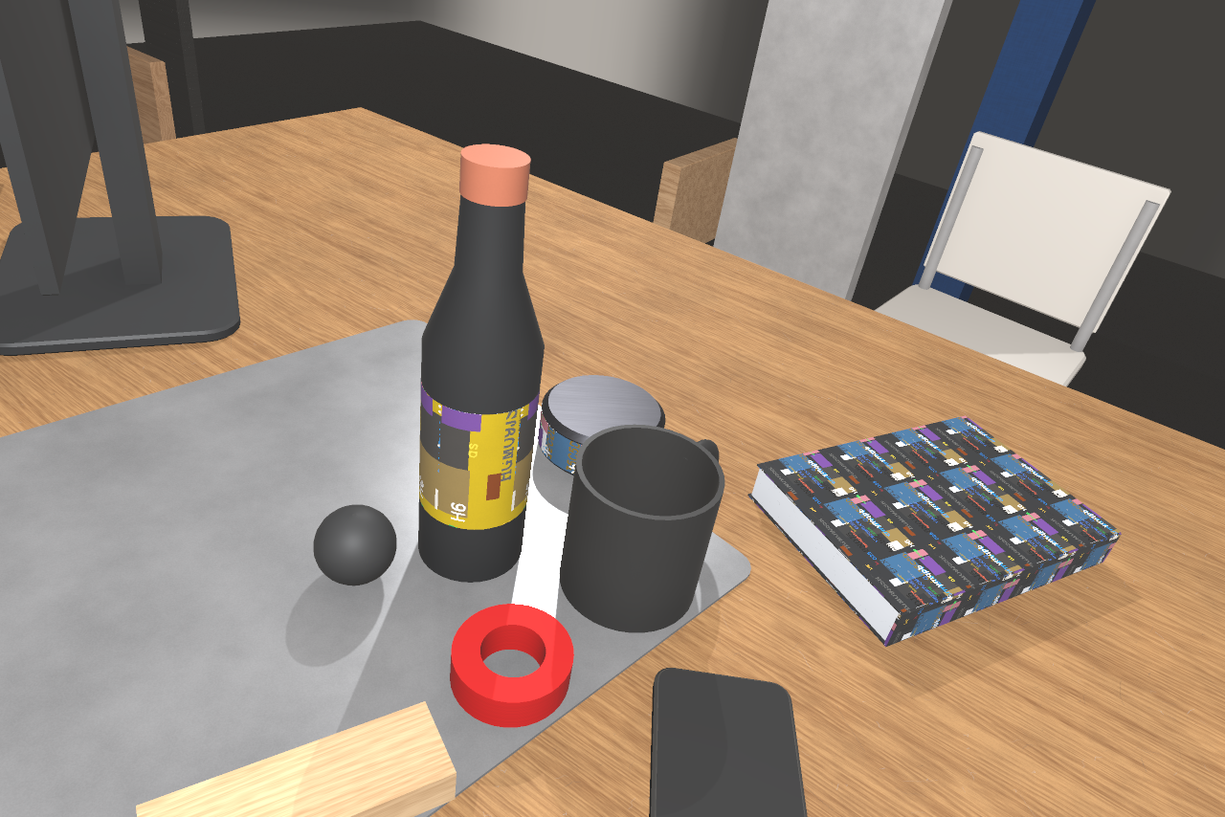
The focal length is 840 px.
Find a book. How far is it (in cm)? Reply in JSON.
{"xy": [928, 524], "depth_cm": 52.6}
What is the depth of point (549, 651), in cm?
41.1
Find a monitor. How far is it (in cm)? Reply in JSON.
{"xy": [47, 166], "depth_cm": 42.9}
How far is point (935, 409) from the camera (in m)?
0.70
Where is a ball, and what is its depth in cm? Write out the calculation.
Position in the image: (354, 544)
Endpoints: (313, 544), (396, 544)
Size in the image = 396 - 313 = 83 px
Real size ≈ 4.2 cm
Distance from the camera = focal length × real size / size in the image = 840 × 4.2 / 83 = 42.5 cm
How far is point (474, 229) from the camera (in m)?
0.37
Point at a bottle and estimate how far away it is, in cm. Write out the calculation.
Position in the image: (480, 380)
Endpoints: (421, 362), (541, 364)
Size in the image = √((541 - 421)² + (364 - 362)²) = 120 px
Real size ≈ 5.7 cm
Distance from the camera = focal length × real size / size in the image = 840 × 5.7 / 120 = 39.9 cm
